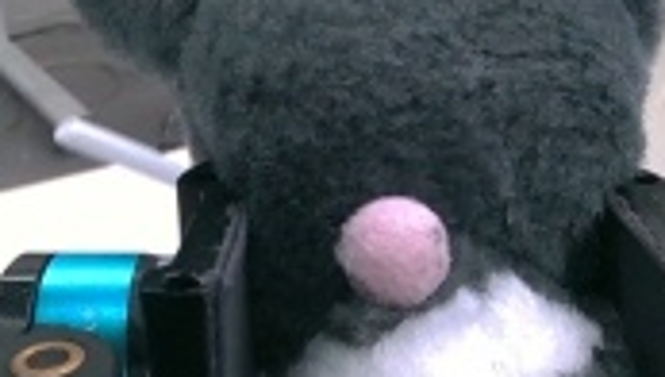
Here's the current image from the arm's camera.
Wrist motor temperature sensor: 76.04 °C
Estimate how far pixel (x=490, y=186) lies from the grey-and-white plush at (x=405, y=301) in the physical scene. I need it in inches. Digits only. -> 0.6
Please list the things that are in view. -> Grey-and-white plush toy, black gripper parts, blue cylindrical part, pale surface, light-coloured bar
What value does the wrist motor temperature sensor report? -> 76.04 °C
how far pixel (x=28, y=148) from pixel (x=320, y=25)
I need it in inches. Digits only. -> 60.9
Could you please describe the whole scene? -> A dark grey plush toy with a round pink nose and white fur below it fills most of the view, with black gripper parts on either side. A shiny blue cylindrical part is visible at the lower left. Behind the toy, there is a pale surface and a light-coloured bar against a greyish background.
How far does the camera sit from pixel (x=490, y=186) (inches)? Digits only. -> 3.4
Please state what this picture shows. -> The picture shows a close view of a dark grey plush toy with a pink, ball-shaped nose and a patch of white fur, positioned between black gripper parts.
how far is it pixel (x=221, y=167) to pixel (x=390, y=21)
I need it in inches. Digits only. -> 1.0
